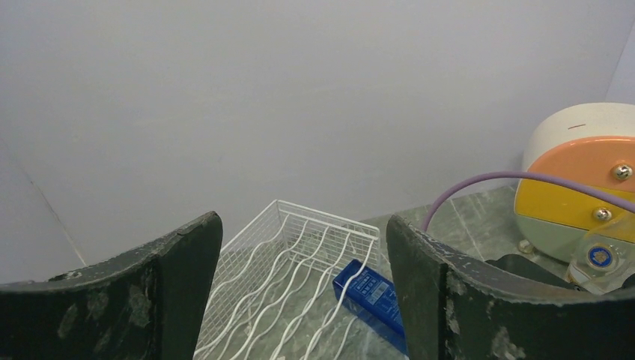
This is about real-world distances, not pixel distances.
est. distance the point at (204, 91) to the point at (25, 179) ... 33.6 cm
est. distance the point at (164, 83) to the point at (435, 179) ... 58.8 cm
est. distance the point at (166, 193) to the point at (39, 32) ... 30.5 cm
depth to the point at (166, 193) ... 61.9 cm
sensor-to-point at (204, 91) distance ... 54.9 cm
